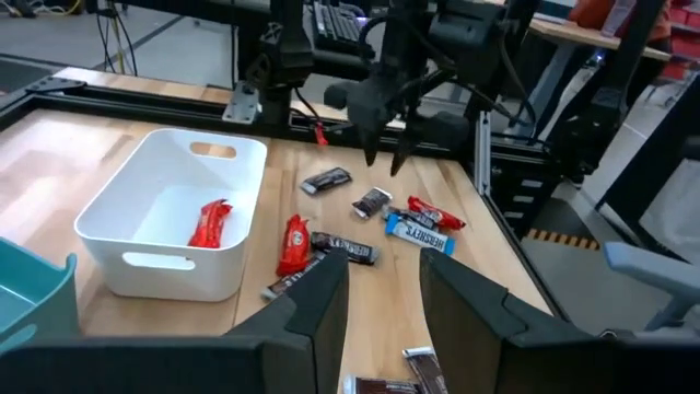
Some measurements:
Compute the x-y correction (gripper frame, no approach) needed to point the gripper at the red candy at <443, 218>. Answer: Right: 11.5 cm, down: 13.7 cm.
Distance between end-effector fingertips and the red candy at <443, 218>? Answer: About 40.3 cm.
